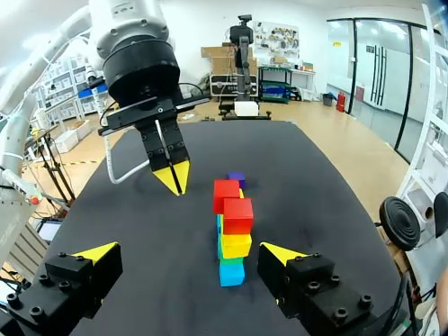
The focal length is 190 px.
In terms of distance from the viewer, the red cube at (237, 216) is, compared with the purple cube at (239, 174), closer.
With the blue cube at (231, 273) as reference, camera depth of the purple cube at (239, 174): farther.
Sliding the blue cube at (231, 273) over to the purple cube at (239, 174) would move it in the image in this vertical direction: up.
